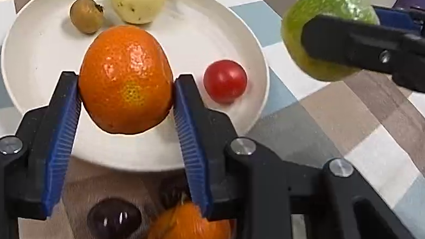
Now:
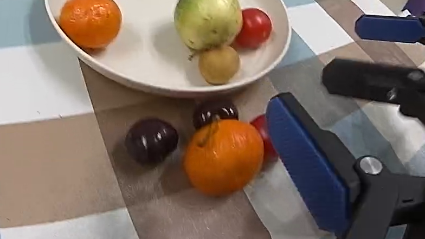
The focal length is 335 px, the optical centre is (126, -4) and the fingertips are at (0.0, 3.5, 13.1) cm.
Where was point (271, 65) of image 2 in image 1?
[250, 123]
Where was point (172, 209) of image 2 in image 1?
out of view
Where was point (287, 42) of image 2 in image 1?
[266, 91]
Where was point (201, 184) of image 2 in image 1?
out of view
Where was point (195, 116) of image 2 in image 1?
[161, 192]
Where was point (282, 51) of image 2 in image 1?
[261, 103]
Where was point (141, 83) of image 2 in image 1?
[101, 163]
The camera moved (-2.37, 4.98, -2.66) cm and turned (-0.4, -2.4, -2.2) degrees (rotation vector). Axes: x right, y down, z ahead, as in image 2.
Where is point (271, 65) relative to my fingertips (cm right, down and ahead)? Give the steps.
Same point in image 1: (250, 123)
Lens distortion: too large to triangulate
Depth by eye ≈ 26.6 cm
Right of the camera ≈ 12.5 cm
Down from the camera ≈ 6.0 cm
From the fingertips = (right, down, depth) - fingertips = (12.5, 6.0, 26.6) - (0.0, 3.5, 13.1) = (12.5, 2.5, 13.5) cm
Is that point where the fingertips would close? no
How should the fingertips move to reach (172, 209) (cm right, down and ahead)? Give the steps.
Same point in image 1: out of view, so can't triangulate
Depth by eye ≈ 19.0 cm
Right of the camera ≈ 3.1 cm
Down from the camera ≈ 14.3 cm
From the fingertips = (right, down, depth) - fingertips = (3.1, 14.3, 19.0) - (0.0, 3.5, 13.1) = (3.1, 10.8, 5.9) cm
Is that point where the fingertips would close? no
